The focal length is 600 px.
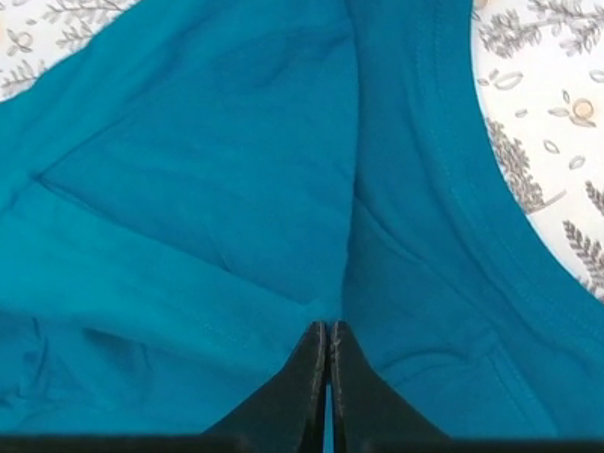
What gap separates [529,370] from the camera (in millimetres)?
244

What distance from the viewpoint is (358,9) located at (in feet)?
0.816

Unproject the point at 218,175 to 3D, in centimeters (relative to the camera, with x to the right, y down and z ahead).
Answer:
(-3.6, -2.2, 26.0)

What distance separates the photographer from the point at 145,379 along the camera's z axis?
0.276 meters

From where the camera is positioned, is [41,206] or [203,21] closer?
[203,21]

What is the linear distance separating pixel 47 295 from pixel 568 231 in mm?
225

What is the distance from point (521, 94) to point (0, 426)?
280mm

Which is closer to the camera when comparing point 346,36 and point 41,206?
point 346,36

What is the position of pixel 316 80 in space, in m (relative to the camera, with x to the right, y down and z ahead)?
(0.006, -0.061, 0.252)

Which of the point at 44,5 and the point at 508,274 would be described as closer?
the point at 508,274

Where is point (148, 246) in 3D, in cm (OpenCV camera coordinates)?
(-6.7, 0.9, 26.6)

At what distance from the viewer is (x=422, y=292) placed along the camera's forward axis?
250mm

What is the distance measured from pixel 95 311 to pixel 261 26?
0.140 m

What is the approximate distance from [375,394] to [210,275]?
17.6cm

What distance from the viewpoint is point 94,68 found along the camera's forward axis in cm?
26.2

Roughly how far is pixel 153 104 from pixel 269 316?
4.06 inches

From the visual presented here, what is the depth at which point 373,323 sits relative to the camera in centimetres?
25.3

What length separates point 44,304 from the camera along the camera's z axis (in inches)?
10.36

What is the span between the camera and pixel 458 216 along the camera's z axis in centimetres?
24.5

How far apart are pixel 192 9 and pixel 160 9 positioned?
1.5 cm

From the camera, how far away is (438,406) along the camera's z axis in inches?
9.92
